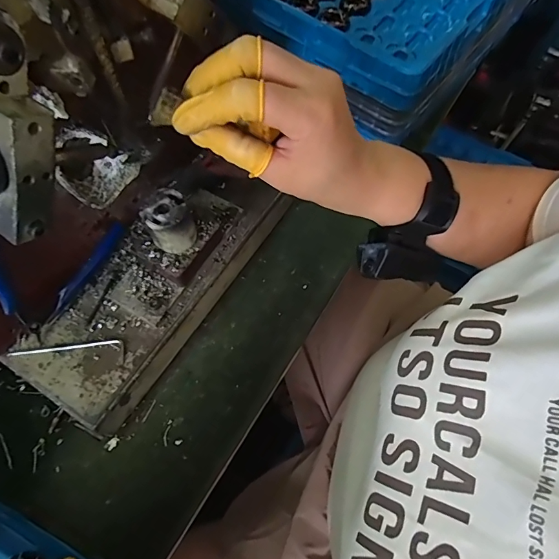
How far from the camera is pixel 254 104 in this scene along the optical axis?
0.213 metres

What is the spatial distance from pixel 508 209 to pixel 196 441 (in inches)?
12.53

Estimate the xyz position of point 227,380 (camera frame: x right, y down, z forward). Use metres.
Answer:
(-0.047, 0.091, 0.368)

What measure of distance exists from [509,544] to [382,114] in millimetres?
382

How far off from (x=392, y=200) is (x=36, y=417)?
34.3cm

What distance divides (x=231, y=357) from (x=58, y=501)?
17.7cm

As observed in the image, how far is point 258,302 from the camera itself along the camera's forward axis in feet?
1.309

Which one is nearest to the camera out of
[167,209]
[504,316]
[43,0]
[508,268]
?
[43,0]

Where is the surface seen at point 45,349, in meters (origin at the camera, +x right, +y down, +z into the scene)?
(-0.186, 0.056, 0.326)

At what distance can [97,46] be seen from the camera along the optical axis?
192 mm

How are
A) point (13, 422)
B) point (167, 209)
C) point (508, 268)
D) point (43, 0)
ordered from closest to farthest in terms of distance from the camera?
point (43, 0)
point (508, 268)
point (167, 209)
point (13, 422)

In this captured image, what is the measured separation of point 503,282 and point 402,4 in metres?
0.357

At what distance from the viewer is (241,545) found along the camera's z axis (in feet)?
1.663

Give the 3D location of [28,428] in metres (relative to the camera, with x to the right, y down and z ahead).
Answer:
(-0.214, 0.127, 0.348)

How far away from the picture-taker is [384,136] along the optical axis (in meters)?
0.449

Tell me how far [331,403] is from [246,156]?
1.373 ft

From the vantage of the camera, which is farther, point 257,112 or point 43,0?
point 257,112

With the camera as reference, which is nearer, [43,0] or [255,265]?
[43,0]

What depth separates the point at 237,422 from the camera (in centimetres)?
35.7

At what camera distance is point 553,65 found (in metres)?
0.881

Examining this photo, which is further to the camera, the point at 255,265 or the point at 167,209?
the point at 255,265

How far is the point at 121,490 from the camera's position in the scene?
1.075ft

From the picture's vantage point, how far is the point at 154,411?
353 mm
